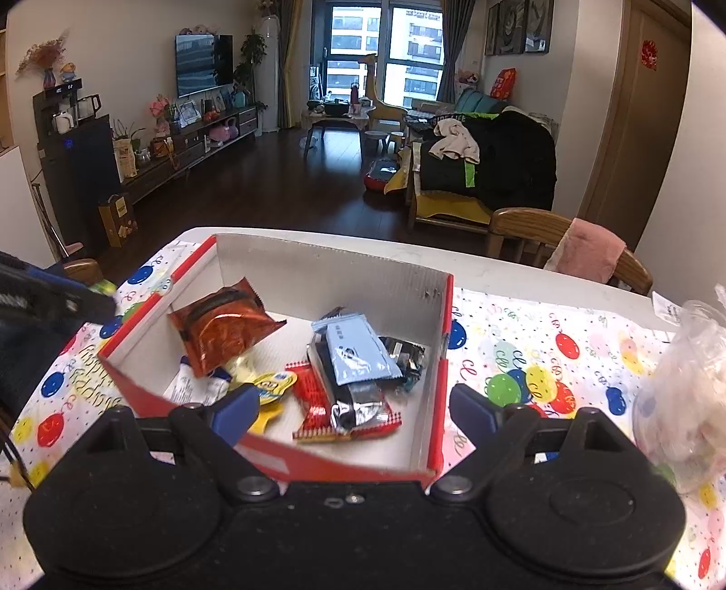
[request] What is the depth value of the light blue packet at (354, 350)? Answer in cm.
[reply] 31.2
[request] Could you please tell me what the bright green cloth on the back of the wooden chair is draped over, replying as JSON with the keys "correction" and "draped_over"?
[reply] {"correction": "The cloth on the chair is pink, not bright green.", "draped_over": "the backrest of the wooden chair"}
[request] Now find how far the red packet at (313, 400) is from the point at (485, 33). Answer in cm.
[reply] 467.6
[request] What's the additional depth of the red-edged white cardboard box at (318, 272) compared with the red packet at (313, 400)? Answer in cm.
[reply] 7.7
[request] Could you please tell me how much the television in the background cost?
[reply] I'm sorry, but the photo can't show what the television cost.
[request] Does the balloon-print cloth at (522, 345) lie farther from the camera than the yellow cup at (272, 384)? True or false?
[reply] True
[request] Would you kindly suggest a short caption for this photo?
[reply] Gripper facing an open box of packets
